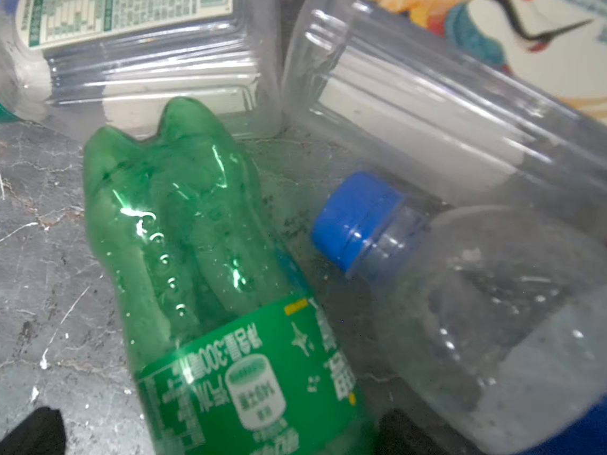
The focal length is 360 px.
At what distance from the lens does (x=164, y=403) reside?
0.082m

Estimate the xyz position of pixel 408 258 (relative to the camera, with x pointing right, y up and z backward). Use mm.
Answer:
(27, -8, -109)

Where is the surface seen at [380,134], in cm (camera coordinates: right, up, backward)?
(2.1, 2.6, -11.2)

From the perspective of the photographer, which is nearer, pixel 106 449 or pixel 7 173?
pixel 106 449

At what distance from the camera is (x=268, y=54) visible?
0.106 meters

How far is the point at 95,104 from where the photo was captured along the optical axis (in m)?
0.113

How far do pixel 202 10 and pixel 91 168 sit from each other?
56 mm

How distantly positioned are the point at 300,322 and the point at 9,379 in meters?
0.143

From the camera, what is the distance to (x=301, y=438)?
8.1cm

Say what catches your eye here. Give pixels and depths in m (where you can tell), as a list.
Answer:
- blue-capped bottle [506,333]: 0.095 m
- crumpled green bottle [229,344]: 0.082 m
- clear square bottle [129,28]

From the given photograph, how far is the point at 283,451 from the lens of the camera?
79 millimetres

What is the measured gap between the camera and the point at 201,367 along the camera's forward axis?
0.081 metres

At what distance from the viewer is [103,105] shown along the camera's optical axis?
0.113 metres

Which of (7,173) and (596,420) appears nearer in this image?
(596,420)

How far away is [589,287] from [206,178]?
91mm

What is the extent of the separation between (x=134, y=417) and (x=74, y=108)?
0.381 ft

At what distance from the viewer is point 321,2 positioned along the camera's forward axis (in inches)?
3.83

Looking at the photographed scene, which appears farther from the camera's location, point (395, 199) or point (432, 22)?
point (395, 199)
